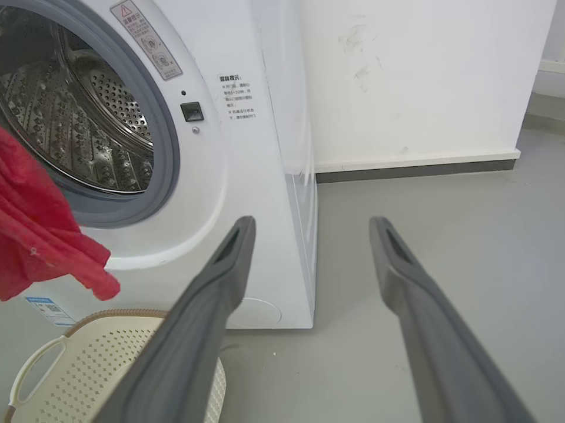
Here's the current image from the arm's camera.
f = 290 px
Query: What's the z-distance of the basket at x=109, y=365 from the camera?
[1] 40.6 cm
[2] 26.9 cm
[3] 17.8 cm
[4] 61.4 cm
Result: [4]
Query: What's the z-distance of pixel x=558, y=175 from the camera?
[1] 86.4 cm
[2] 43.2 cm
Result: [1]
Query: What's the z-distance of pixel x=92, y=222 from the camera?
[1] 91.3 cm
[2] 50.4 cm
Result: [2]
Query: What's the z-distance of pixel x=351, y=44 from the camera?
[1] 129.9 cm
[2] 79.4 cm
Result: [2]
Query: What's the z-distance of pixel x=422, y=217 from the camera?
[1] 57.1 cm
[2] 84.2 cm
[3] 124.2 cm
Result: [2]
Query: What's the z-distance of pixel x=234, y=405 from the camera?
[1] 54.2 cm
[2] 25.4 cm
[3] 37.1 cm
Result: [1]
